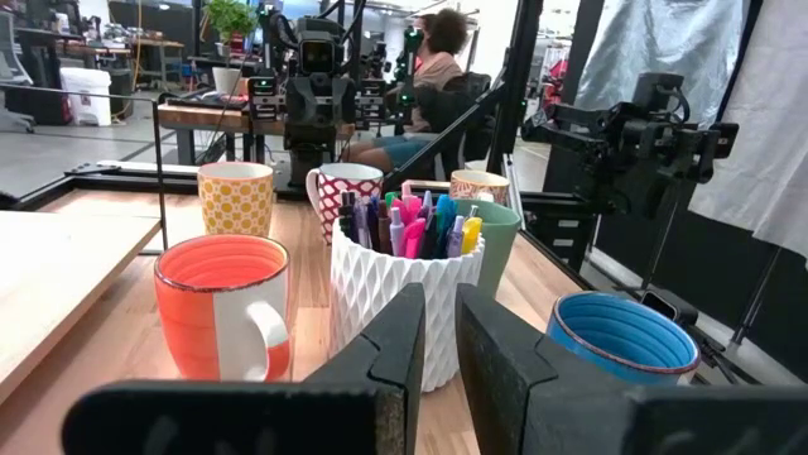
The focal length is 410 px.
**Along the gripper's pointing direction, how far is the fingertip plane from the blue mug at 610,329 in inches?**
6.5

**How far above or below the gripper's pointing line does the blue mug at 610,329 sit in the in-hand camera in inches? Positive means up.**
-4.6

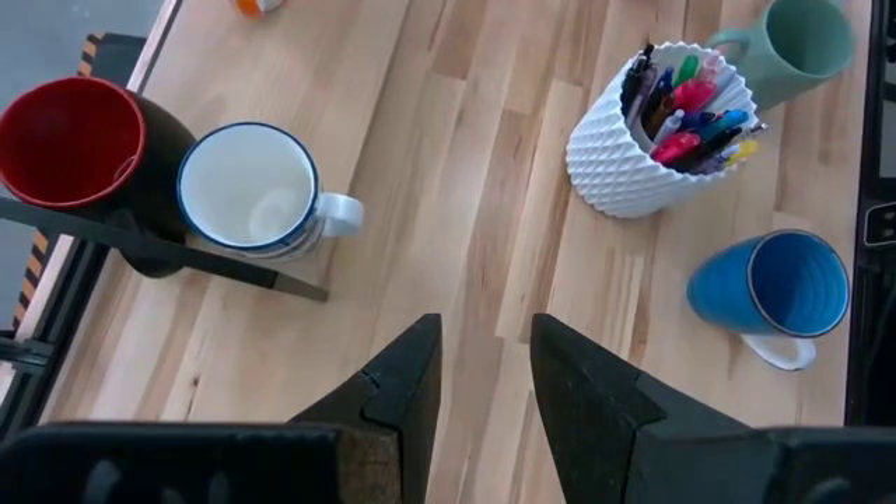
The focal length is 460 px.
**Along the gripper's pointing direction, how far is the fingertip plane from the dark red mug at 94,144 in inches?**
9.1

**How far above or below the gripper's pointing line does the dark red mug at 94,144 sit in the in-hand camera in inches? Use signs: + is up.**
0.8

